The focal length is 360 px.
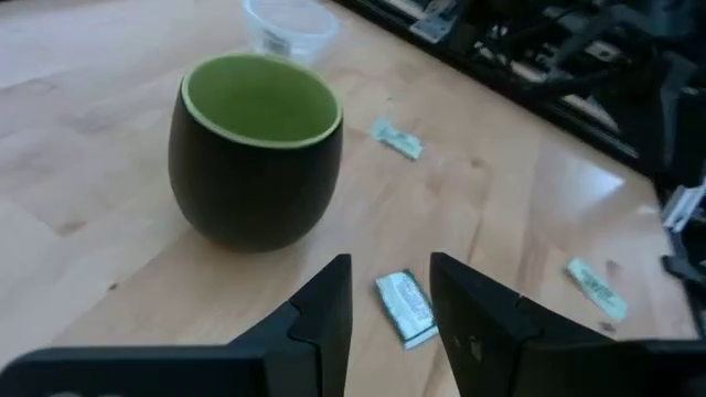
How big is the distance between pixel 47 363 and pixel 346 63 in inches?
18.76

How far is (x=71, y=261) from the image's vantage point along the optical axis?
8.10 inches

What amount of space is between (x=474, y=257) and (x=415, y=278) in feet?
0.227

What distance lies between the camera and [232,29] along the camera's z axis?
43.3 cm

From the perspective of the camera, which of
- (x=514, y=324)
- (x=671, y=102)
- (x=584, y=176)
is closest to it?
(x=514, y=324)

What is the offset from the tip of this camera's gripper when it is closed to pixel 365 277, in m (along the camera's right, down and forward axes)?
(-0.003, 0.036, 0.155)

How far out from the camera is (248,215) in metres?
0.195

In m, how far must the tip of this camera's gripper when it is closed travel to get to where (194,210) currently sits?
0.140

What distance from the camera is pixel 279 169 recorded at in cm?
17.9

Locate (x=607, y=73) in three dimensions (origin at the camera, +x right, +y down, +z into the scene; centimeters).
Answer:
(19.4, -10.0, 27.3)

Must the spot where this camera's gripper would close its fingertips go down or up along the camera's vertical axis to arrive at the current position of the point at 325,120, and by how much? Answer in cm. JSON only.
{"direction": "up", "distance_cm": 6.8}

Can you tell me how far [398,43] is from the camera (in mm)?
564

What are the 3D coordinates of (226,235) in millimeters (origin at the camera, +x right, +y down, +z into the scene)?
(-76, 19, 209)

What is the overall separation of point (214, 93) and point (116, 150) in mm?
116

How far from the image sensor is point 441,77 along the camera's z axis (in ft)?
1.748

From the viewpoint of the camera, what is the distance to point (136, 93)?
1.020 feet

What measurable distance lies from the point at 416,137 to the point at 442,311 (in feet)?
1.094

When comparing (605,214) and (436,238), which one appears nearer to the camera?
(436,238)

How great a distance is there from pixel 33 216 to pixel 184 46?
0.788 feet

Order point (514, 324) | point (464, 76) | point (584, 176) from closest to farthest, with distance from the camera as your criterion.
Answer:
1. point (514, 324)
2. point (584, 176)
3. point (464, 76)

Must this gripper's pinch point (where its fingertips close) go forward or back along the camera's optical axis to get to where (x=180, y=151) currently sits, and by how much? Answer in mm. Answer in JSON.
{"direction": "forward", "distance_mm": 75}

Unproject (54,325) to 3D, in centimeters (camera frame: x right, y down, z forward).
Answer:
(-15.7, 6.4, 18.4)

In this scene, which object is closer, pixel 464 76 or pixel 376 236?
pixel 376 236

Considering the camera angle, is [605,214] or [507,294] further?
[605,214]

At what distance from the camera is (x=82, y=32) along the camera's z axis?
0.340m

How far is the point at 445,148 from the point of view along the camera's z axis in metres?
0.412

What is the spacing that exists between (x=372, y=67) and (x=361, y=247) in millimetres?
298
